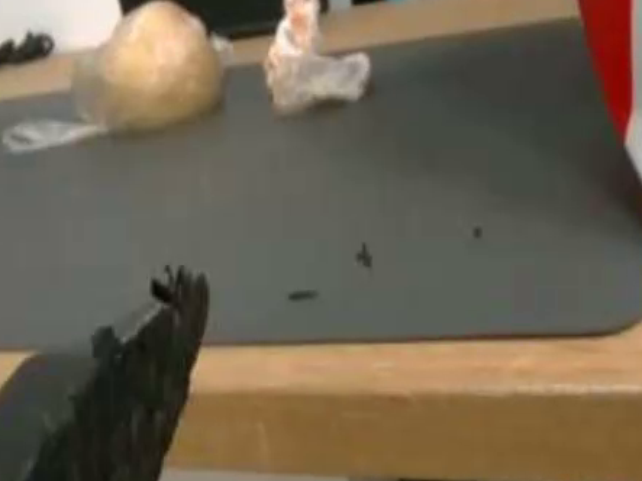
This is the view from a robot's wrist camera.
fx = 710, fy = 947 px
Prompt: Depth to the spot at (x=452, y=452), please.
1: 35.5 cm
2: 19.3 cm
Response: 2

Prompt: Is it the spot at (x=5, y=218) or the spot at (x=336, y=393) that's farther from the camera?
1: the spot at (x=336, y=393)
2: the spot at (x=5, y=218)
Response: 2

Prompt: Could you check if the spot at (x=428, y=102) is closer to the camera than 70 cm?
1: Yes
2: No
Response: 1

